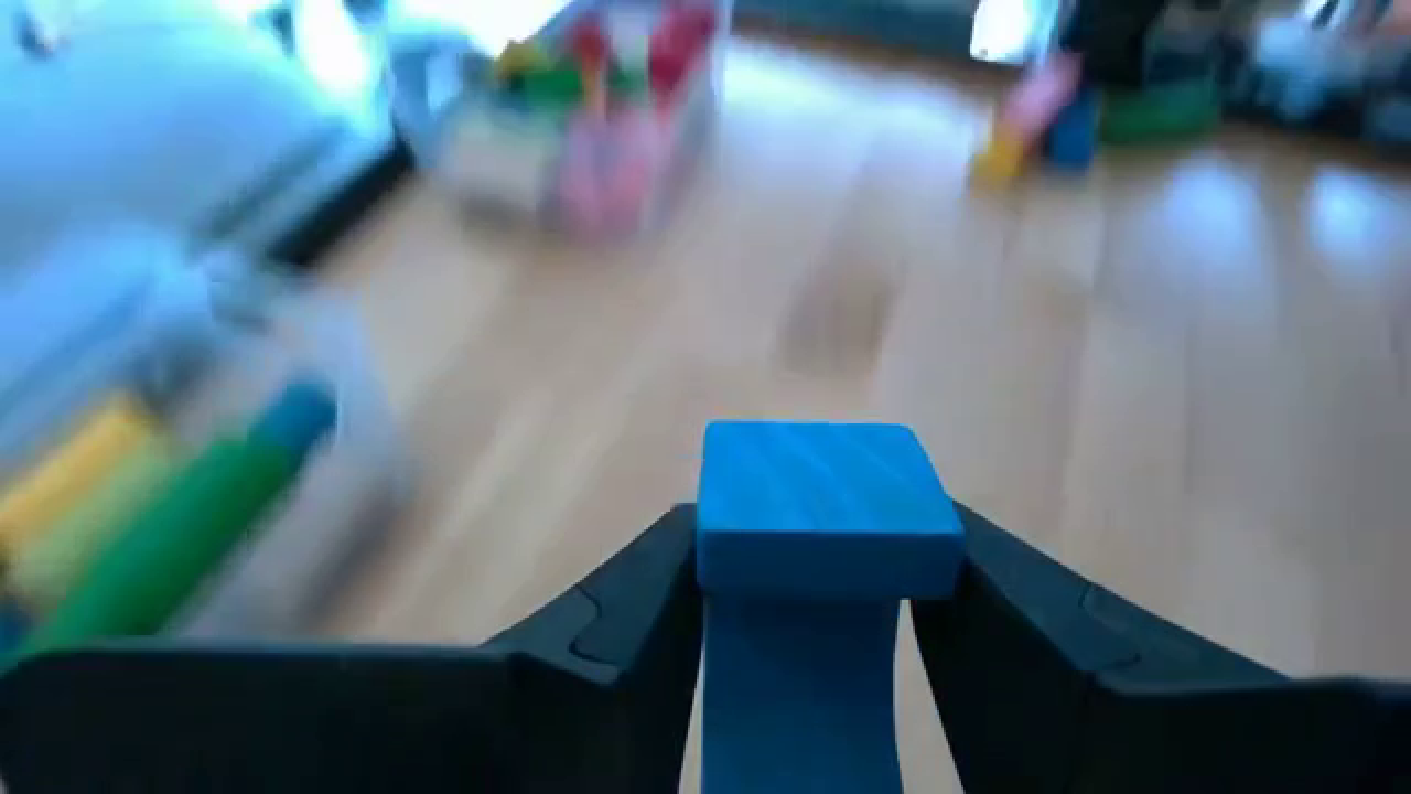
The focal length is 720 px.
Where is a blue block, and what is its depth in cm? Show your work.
Location: (825, 510)
Edges: (697, 510), (953, 510)
Span in the image = 953 − 697 = 256 px
Physical span ≈ 3.0 cm
Distance from the camera = focal length × physical span / span in the image = 720 × 3.0 / 256 = 8.4 cm
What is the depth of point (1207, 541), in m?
0.29
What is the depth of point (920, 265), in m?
0.39
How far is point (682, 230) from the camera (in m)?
0.40
